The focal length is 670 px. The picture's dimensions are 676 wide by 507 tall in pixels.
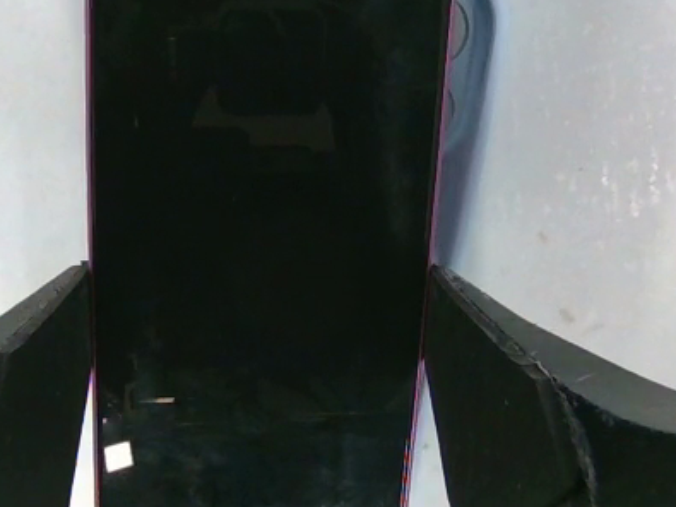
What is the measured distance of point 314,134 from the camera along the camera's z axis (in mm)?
135

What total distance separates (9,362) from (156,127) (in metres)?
0.057

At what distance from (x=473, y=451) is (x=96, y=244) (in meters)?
0.083

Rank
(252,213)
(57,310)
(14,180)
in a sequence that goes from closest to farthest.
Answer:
1. (57,310)
2. (252,213)
3. (14,180)

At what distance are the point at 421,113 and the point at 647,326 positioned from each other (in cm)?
7.6

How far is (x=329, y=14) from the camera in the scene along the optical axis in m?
0.128

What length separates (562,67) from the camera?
0.149 meters

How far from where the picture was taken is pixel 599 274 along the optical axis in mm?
162

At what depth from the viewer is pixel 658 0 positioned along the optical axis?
0.143 m

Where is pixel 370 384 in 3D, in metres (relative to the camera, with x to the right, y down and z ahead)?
(0.007, 0.029, 0.150)

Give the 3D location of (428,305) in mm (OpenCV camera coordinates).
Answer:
(19, 11, 147)

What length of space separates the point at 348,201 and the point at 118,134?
0.160 ft

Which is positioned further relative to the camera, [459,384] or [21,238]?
[21,238]

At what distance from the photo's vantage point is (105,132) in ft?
0.427

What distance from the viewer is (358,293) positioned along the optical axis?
0.145 metres

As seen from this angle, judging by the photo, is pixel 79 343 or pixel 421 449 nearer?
pixel 79 343

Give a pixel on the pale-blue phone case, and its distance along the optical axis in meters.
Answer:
(473, 28), 0.149 meters

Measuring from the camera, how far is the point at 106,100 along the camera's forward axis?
0.128m
